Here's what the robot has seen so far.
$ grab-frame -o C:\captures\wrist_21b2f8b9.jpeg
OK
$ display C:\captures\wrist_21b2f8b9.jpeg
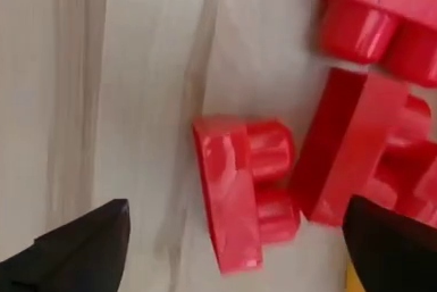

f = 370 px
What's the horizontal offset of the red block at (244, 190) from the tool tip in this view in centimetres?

Just about 0.6 cm right.

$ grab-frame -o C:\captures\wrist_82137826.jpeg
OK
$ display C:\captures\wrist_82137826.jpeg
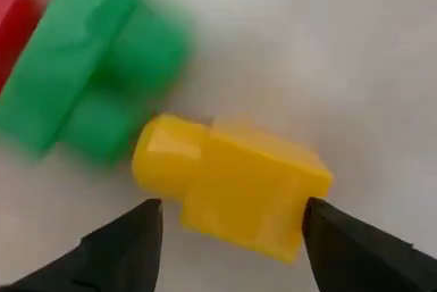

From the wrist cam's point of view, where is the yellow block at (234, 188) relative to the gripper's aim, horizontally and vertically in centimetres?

Move 0.2 cm left and 0.7 cm up to align with the yellow block at (234, 188).

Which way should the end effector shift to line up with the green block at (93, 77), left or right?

Looks like left.

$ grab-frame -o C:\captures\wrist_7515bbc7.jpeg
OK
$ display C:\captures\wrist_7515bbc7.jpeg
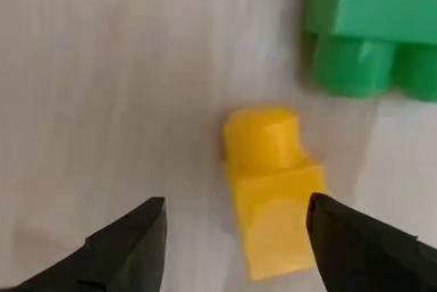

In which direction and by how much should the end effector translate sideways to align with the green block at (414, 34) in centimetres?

Roughly 6.0 cm right for the green block at (414, 34).

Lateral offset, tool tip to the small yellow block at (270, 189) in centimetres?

Just about 1.3 cm right.

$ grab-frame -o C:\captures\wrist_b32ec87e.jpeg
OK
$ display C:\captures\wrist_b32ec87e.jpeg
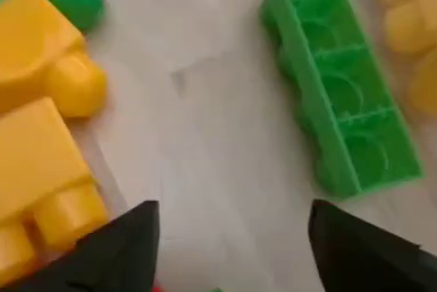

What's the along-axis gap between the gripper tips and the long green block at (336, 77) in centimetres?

Approximately 8.5 cm.

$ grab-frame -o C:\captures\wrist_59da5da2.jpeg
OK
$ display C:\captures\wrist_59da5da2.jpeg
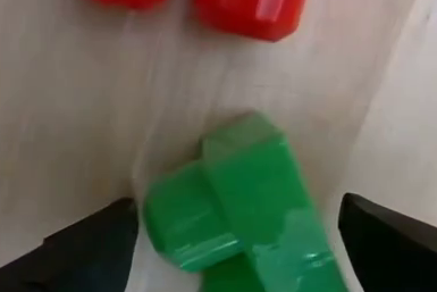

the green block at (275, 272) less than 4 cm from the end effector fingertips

Yes.

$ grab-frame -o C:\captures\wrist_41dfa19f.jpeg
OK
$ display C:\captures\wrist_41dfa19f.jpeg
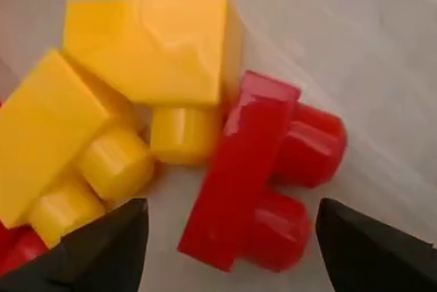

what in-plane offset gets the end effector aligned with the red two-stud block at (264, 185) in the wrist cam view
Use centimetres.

Approximately 0.9 cm right and 0.2 cm up.

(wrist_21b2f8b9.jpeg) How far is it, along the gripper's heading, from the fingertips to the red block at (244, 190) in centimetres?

Roughly 3.8 cm.

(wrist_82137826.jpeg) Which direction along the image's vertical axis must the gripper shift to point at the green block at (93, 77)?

Up from the camera's view.

